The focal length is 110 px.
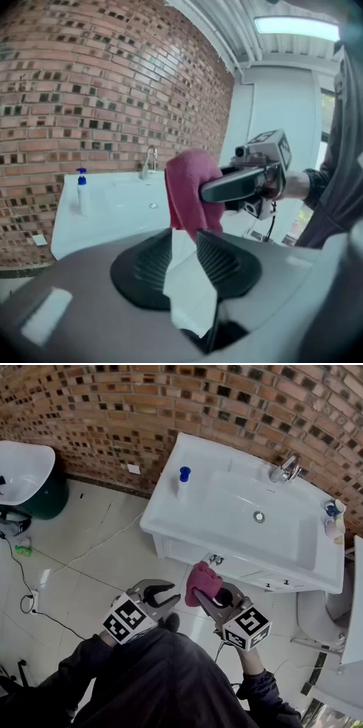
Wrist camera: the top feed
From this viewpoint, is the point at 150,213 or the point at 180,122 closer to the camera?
the point at 150,213

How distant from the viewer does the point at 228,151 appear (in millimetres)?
1575

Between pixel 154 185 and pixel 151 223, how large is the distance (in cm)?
35.9

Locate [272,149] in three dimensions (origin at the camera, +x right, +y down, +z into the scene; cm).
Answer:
(13.6, -4.8, 12.7)

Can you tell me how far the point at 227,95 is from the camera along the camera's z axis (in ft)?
4.184

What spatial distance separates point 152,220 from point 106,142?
21.18 inches

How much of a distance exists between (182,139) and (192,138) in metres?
0.138

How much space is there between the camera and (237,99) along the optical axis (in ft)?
4.369

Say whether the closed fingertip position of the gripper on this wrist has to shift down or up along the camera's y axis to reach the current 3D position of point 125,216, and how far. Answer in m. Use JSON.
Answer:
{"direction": "down", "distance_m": 0.086}

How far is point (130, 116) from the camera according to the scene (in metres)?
0.590

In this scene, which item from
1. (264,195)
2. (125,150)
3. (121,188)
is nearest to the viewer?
(264,195)

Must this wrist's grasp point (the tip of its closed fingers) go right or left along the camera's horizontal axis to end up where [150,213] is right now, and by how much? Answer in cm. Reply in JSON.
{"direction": "left", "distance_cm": 14.3}

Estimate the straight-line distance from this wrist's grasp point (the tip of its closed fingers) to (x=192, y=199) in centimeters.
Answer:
3.5

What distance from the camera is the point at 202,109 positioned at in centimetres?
101.8

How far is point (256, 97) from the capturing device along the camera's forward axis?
114.4 cm

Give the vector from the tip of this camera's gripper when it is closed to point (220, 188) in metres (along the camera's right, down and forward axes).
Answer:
(0.039, -0.042, 0.017)

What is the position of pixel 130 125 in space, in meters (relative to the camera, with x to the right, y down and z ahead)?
(-0.337, -0.368, 0.611)

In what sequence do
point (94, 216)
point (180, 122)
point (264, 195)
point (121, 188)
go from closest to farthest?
point (264, 195), point (94, 216), point (121, 188), point (180, 122)

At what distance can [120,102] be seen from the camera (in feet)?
1.665

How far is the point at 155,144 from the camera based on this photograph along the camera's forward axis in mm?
800

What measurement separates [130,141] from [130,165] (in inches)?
6.85

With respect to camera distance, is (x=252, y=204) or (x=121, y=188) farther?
(x=121, y=188)

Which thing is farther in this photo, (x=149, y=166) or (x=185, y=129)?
(x=185, y=129)

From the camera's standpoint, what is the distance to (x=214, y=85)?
3.331 ft

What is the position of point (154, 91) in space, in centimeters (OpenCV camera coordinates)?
(-19.7, -64.3, 61.9)

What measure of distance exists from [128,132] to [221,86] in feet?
4.560

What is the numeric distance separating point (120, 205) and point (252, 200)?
0.487 m
